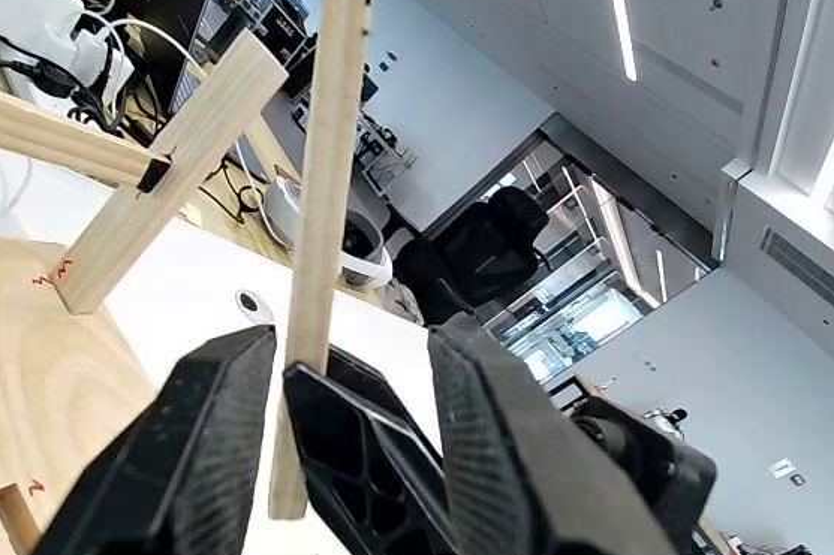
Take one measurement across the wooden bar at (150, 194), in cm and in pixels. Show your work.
True size ~ 21.1 cm
Opposite edges: (63, 299), (269, 52)
Apparent size = sqrt((269 - 63)**2 + (299 - 52)**2) = 322 px
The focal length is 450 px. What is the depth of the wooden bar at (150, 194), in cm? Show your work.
Distance from the camera = focal length * true size / apparent size = 450 * 21.1 / 322 = 29.5 cm
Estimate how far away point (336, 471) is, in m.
0.09
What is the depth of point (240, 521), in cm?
7.3
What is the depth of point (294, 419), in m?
0.09
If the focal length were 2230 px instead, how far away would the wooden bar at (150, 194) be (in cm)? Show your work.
Distance from the camera = focal length * true size / apparent size = 2230 * 21.1 / 322 = 146.1 cm
